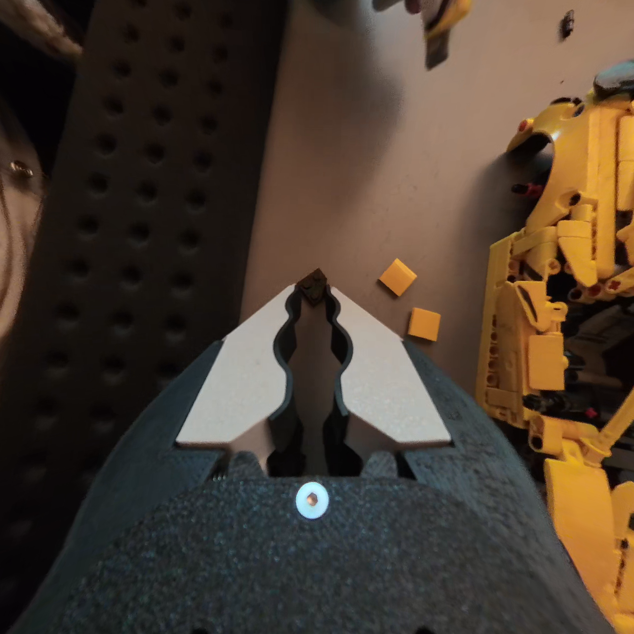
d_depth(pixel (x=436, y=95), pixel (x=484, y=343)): 2.3 cm.
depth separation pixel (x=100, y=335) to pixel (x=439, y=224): 4.4 cm.
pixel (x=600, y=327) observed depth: 13.2 cm.
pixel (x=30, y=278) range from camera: 12.3 cm.
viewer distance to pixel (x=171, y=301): 12.8 cm.
